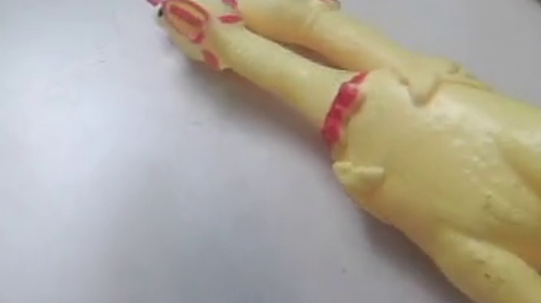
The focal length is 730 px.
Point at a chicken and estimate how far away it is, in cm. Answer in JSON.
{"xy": [487, 178], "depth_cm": 32.5}
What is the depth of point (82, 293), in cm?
41.6
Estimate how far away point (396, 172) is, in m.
0.35
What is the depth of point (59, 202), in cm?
44.6
